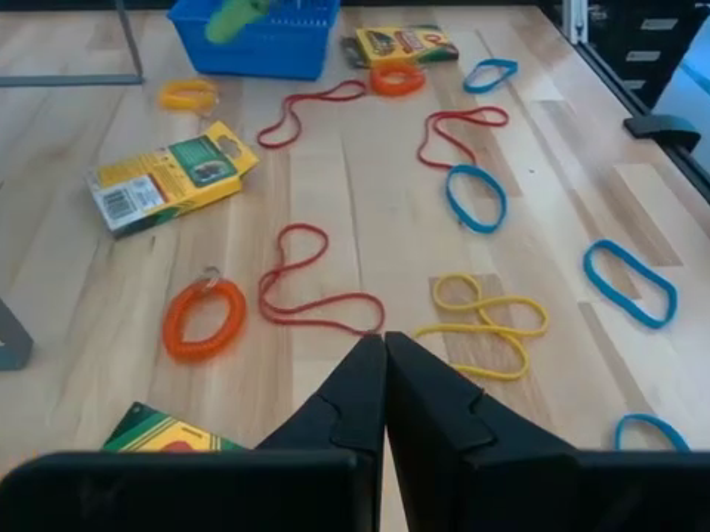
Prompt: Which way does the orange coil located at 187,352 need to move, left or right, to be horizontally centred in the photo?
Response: Right

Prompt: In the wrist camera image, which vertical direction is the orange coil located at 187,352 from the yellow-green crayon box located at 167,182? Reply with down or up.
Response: Down

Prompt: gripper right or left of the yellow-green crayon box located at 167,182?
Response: Right

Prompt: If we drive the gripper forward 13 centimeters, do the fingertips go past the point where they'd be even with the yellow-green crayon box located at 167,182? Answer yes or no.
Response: No

